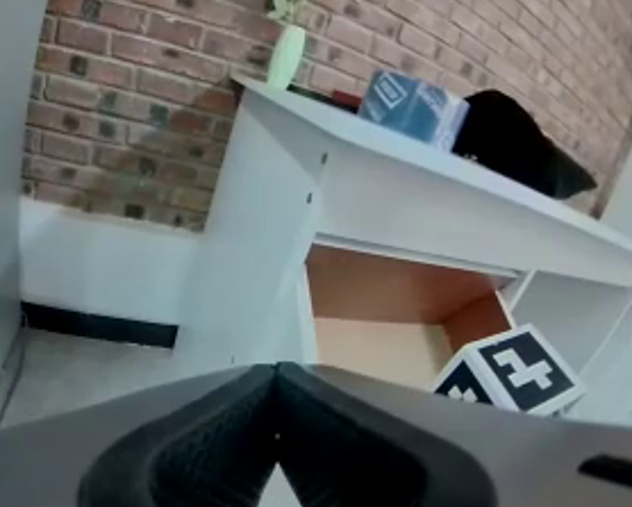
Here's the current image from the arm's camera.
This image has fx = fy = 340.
**Question:** Tell me which of the point at (x=526, y=278) and the point at (x=80, y=214) sits nearer to the lens.
[A] the point at (x=526, y=278)
[B] the point at (x=80, y=214)
**Answer:** A

**Question:** Work out whether the point at (x=533, y=32) or the point at (x=176, y=121) is the more distant one.
[A] the point at (x=533, y=32)
[B] the point at (x=176, y=121)
**Answer:** A

**Question:** Which is nearest the camera out of the point at (x=189, y=158) and the point at (x=580, y=189)?
[A] the point at (x=580, y=189)
[B] the point at (x=189, y=158)
**Answer:** A

